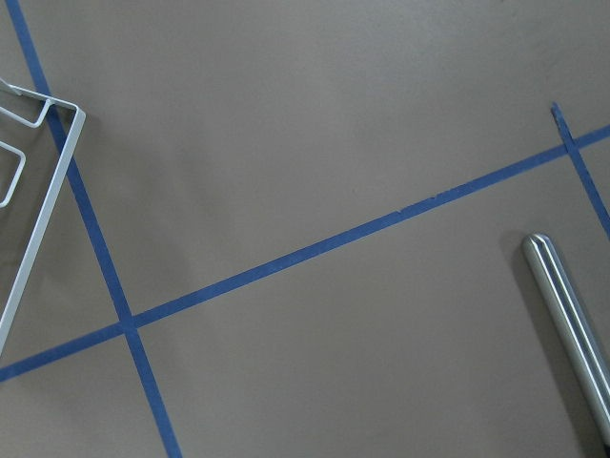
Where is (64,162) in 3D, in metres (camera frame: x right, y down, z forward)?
(-0.192, -0.055, 0.353)

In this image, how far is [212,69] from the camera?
374mm

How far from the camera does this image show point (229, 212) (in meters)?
0.36

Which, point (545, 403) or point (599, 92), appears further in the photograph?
point (599, 92)

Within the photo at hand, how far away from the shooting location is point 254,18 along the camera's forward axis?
38.2 cm

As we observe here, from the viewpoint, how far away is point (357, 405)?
1.152 ft

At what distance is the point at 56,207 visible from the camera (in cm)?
35.1

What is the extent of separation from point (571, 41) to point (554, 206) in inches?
6.12

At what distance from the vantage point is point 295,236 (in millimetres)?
363

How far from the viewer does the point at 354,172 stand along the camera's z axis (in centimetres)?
37.3

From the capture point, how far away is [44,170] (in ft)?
1.16

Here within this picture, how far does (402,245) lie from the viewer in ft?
1.21

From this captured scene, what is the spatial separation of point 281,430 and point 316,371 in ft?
0.17

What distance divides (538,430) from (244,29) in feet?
1.36

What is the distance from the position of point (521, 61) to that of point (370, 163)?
0.556 ft

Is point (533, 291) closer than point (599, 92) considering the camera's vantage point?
Yes

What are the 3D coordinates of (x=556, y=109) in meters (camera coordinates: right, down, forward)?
(0.223, -0.109, 0.393)

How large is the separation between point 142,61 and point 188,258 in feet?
0.56

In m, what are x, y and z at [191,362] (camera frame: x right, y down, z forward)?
(-0.089, 0.102, 0.346)

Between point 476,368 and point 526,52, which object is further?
point 526,52

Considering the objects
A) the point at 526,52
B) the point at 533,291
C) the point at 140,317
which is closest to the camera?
the point at 140,317

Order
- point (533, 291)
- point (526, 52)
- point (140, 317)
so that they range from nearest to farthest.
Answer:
point (140, 317) → point (533, 291) → point (526, 52)

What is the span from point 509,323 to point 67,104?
0.40 meters
